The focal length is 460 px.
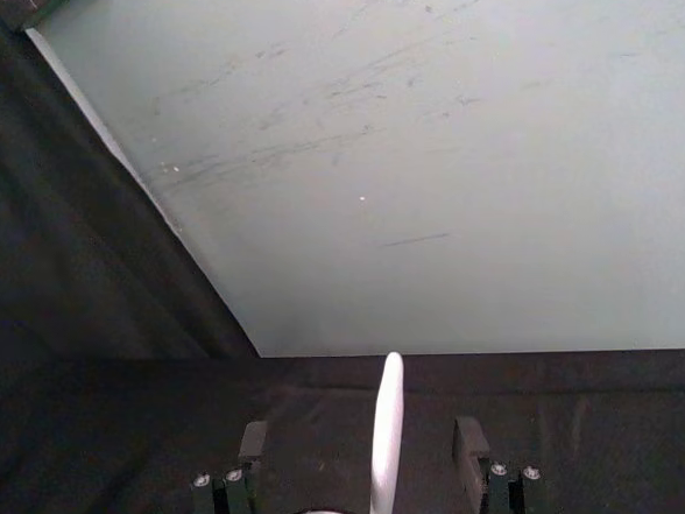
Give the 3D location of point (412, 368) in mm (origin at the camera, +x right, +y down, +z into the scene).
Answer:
(64, 102, 416)

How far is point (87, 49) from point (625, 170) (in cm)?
81.4

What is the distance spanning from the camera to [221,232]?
0.89 metres

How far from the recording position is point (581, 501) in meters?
0.28

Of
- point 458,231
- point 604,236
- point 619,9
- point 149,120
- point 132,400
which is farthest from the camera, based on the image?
point 149,120

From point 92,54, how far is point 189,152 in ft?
0.70

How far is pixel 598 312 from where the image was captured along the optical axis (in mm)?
705

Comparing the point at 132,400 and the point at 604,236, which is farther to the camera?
the point at 604,236

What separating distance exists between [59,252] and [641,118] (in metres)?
0.92

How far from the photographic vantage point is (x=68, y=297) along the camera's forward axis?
33.05 inches

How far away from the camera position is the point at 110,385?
63.9 cm

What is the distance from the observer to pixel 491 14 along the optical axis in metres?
0.52

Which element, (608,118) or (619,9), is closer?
(619,9)

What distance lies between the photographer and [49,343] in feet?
2.73

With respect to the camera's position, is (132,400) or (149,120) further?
(149,120)

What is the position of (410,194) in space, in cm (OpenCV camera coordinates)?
(10.1, -9.4, 69.1)

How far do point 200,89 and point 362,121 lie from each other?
0.27 meters

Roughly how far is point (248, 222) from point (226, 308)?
246mm

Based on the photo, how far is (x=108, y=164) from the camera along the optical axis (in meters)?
0.82

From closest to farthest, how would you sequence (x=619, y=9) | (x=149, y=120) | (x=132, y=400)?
(x=619, y=9) → (x=132, y=400) → (x=149, y=120)

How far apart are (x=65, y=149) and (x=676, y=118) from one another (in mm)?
900

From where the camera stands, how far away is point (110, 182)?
82.7 centimetres

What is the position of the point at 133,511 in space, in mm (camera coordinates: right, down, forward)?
(-197, 240, 419)
